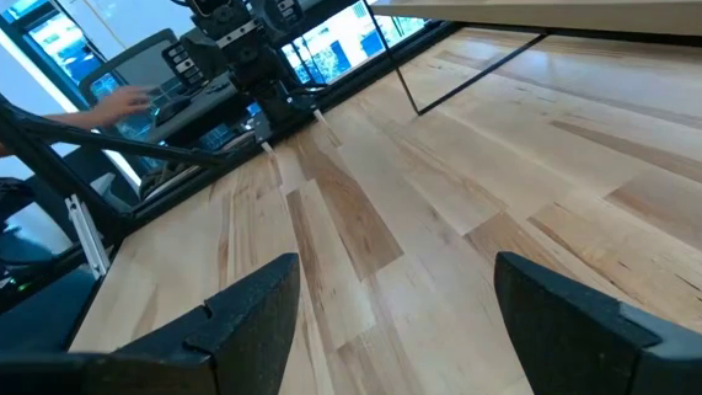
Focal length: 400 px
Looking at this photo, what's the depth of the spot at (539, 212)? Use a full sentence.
Relative to the camera, the spot at (539, 212) sits at a depth of 29 cm.
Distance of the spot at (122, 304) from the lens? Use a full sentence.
Judging by eye, the spot at (122, 304) is 52 cm from the camera.
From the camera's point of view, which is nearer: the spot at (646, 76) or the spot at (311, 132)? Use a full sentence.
For the spot at (646, 76) versus the spot at (311, 132), closer to the camera is the spot at (646, 76).
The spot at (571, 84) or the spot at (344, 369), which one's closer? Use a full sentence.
Between the spot at (344, 369) and the spot at (571, 84), the one more in the foreground is the spot at (344, 369).
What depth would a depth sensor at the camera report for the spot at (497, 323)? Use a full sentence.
Seen from the camera, the spot at (497, 323) lies at a depth of 24 cm.
